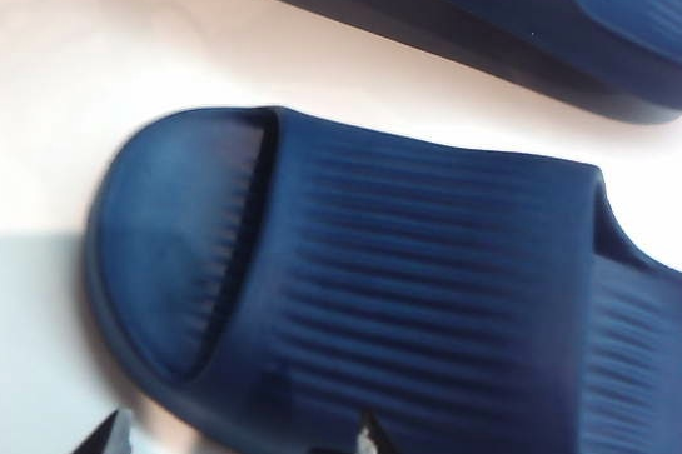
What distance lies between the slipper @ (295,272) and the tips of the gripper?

2.5 in

